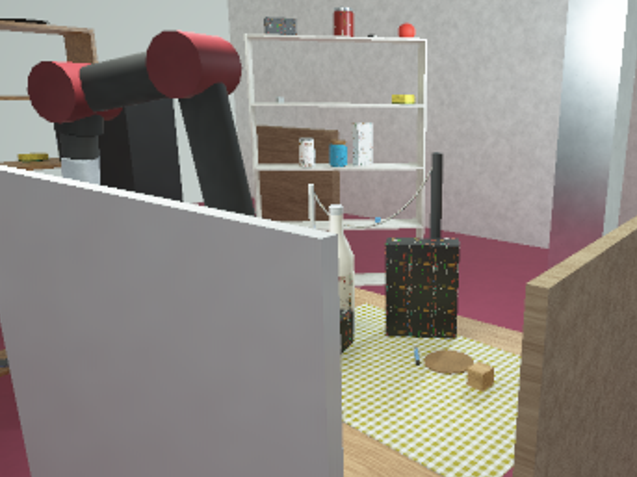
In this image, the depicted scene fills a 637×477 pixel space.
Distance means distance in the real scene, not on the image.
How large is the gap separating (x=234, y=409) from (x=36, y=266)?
17.30 inches

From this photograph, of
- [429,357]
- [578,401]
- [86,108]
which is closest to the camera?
[578,401]

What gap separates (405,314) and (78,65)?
799mm

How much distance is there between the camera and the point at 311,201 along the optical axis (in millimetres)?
1374

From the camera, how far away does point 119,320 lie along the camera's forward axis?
73.7 cm

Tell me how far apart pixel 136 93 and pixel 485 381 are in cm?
80.1

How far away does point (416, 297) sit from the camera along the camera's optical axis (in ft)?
4.147

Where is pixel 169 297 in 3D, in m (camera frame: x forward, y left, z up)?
(0.643, 0.155, -0.065)

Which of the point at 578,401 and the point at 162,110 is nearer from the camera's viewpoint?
the point at 578,401

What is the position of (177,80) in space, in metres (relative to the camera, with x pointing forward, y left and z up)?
(0.945, 0.214, 0.246)

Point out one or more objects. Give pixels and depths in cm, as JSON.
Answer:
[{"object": "coaster", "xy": [448, 362], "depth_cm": 114.9}, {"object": "box", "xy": [420, 286], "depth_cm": 125.6}]

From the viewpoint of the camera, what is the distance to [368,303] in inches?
59.90

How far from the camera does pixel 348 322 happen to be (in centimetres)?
124.4

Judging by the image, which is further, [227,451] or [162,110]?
[162,110]

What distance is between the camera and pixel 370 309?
4.837 ft

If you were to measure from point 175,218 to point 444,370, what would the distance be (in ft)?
2.340

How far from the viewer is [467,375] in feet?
3.474

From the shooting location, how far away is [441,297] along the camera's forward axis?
125.2cm
